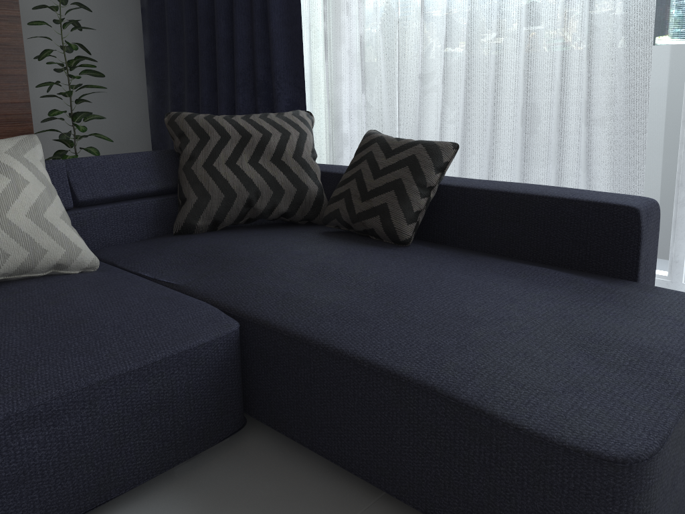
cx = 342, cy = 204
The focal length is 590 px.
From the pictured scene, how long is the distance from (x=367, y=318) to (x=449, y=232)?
0.75 metres

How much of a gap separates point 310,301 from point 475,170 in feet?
4.71

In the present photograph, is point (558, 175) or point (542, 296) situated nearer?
point (542, 296)

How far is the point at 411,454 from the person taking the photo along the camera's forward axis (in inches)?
43.0

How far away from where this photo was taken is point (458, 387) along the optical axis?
1032 mm

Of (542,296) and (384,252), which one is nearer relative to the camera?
(542,296)

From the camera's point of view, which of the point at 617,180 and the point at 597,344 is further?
the point at 617,180

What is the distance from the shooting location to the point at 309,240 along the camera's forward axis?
1922 millimetres

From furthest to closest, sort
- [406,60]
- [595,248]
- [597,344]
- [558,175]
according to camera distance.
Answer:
[406,60], [558,175], [595,248], [597,344]

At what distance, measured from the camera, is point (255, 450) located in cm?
136

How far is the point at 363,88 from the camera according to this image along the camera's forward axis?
9.57ft

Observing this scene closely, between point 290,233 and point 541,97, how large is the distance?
115cm

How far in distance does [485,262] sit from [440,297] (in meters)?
0.35

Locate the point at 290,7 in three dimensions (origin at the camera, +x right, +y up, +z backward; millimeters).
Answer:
(-278, 1052, -3164)

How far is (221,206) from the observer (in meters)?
2.10

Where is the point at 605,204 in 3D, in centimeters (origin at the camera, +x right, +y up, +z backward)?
(72, 0, -161)

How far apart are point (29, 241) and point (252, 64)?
210 cm

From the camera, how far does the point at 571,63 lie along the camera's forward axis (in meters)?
2.26

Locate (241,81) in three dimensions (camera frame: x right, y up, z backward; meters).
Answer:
(-0.59, 0.72, -3.46)

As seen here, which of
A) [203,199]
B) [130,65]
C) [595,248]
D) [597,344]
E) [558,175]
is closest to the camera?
[597,344]

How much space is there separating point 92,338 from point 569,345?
0.98m

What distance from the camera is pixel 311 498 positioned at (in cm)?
120

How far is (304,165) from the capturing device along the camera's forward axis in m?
2.21
